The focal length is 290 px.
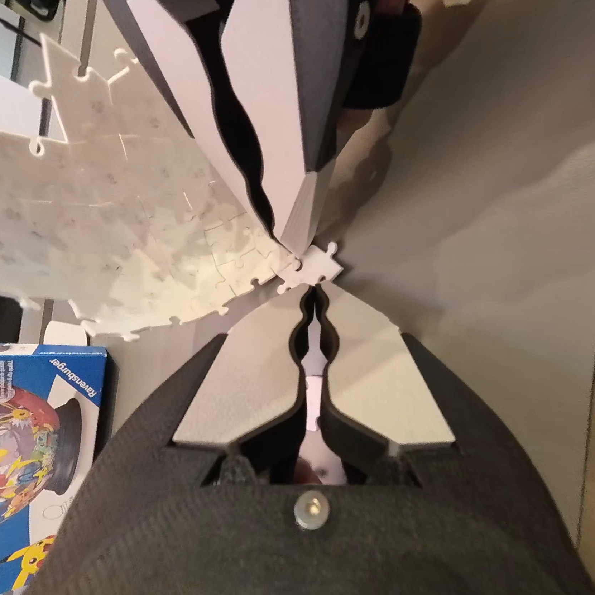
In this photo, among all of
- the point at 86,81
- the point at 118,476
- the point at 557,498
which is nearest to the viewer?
the point at 118,476

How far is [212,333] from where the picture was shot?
7.98 inches

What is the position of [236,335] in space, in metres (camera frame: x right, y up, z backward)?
(-0.019, -0.013, -0.095)

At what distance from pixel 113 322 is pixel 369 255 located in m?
0.123

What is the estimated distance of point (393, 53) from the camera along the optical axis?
0.086 m

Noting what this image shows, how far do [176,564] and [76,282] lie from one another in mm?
132

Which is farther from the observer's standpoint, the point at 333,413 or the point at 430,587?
the point at 333,413

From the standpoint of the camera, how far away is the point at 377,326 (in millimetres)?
96

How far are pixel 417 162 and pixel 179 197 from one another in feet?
0.391

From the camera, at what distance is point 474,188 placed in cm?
11.0

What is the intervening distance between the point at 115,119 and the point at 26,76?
5488mm

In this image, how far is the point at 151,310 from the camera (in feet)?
0.489

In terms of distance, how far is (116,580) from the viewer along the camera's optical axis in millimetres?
41

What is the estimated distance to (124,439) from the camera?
0.065 meters

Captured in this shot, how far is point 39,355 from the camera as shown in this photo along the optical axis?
9.83 inches

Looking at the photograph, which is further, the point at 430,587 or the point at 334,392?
the point at 334,392

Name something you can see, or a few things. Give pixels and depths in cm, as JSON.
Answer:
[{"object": "blue puzzle box", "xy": [26, 449], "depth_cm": 24.5}]

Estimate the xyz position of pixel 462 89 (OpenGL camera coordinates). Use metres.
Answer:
(0.068, 0.085, -0.117)
